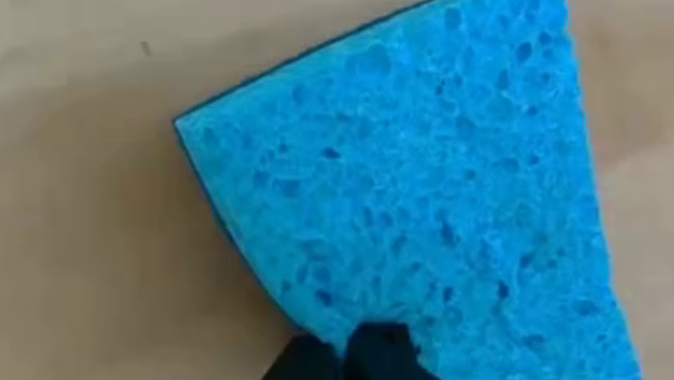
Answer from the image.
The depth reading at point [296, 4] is 10.1 centimetres.
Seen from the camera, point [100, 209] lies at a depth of 9.0 centimetres.
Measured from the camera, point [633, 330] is 14.0 centimetres away.
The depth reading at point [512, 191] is 10.3 centimetres.
